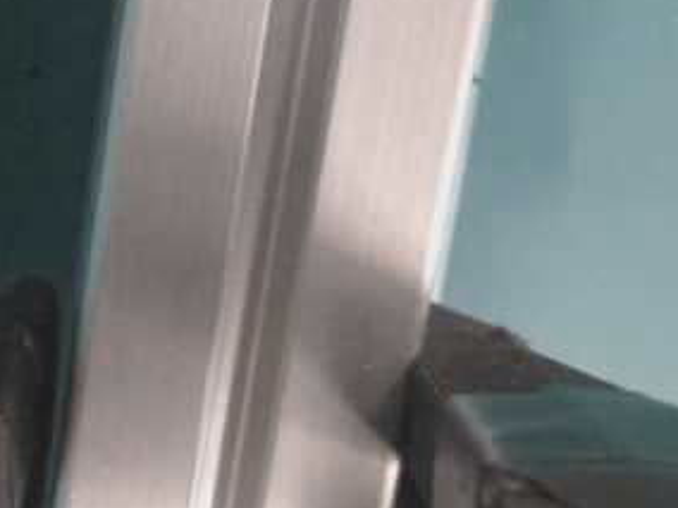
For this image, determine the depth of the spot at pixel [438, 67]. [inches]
4.7 in
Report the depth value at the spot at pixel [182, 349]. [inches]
4.8 in
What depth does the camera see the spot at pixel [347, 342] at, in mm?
123 mm
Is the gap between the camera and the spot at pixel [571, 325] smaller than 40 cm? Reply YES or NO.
YES
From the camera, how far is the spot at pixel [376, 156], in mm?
120 mm
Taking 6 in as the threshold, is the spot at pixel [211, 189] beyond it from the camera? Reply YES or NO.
NO
